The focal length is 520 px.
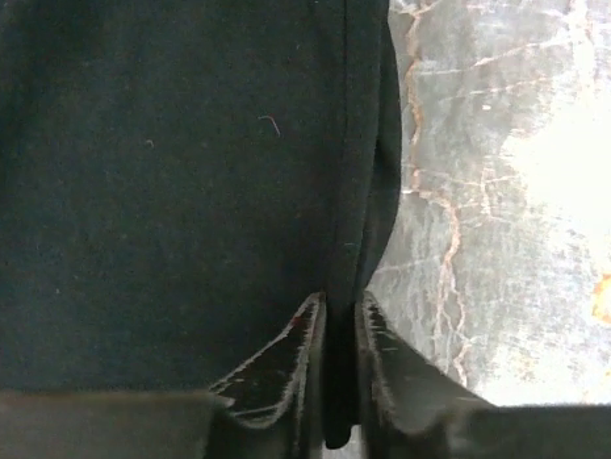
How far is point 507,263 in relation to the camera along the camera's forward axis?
142 millimetres

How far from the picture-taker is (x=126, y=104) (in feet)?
0.533

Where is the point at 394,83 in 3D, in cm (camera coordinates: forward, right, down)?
(14.9, 2.6, -4.2)

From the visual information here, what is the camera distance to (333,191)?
155mm

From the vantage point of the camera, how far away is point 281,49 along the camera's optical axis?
0.157 m

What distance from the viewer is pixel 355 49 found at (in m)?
0.151

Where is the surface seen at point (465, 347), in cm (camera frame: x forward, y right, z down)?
(14.4, 4.6, 3.4)

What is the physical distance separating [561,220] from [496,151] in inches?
1.04

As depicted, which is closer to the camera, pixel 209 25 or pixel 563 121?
pixel 563 121

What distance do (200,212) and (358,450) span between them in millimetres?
85

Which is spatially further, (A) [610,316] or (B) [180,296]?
(B) [180,296]

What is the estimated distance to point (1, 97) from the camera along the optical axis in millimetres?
166

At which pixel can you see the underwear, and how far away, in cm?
(143, 134), 16.1 cm

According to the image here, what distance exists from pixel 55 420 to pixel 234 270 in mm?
123

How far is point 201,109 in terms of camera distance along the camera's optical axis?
159mm

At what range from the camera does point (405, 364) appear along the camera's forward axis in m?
0.091

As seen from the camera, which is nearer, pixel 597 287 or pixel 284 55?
pixel 597 287

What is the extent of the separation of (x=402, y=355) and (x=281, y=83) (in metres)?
0.095
